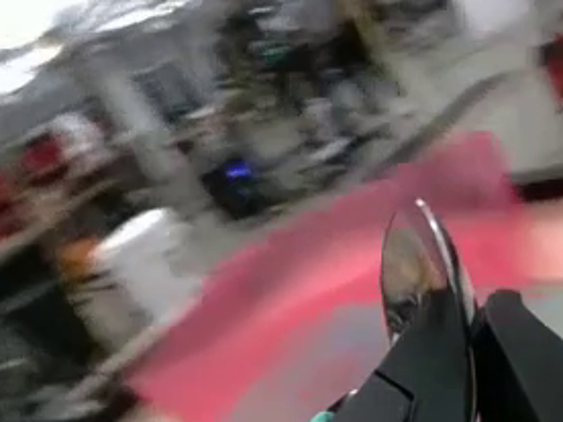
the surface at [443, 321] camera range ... 3 in
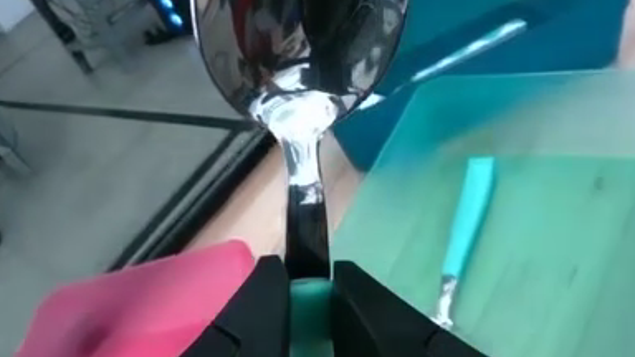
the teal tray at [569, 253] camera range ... 14 in
